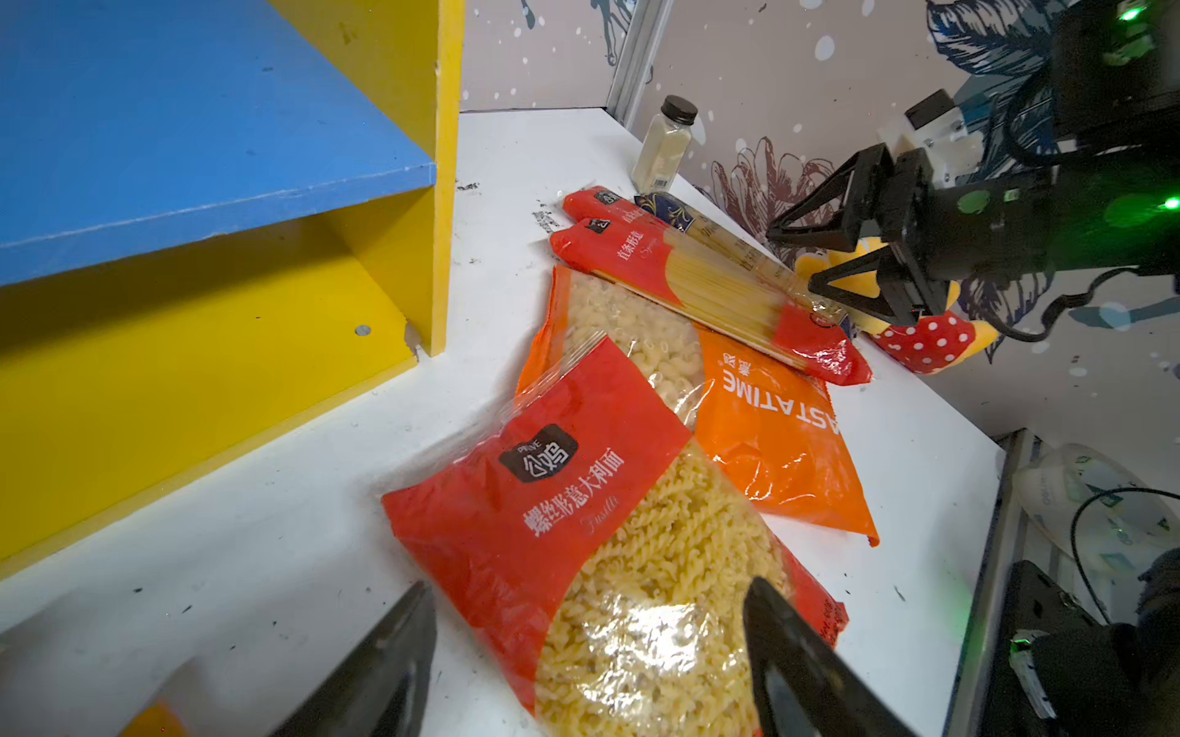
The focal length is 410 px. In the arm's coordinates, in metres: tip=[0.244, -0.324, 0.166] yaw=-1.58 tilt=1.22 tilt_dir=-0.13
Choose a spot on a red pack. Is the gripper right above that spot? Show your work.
Red pack: at (592, 543)
Spot straight below the gripper: (511, 667)
Gap right in the image ≈ 0.034 m
Gap up in the image ≈ 0.049 m
Image right, in the arm's axes = (cos(yaw), sin(yaw)) = (cos(-1.58), sin(-1.58)) = (-0.009, -1.000)
Image up, in the arm's axes = (-sin(yaw), cos(yaw)) = (1.000, -0.009)
Move = gap right * image right + gap up * image up = 0.034 * (-0.009, -1.000) + 0.049 * (1.000, -0.009) = (0.049, -0.034) m
New position = tip + move = (0.244, -0.324) + (0.049, -0.034) = (0.293, -0.358) m
Length of the move = sqrt(0.049^2 + (-0.034)^2) = 0.060 m
Lined up (within 0.02 m)? 0.060 >= 0.02, so no
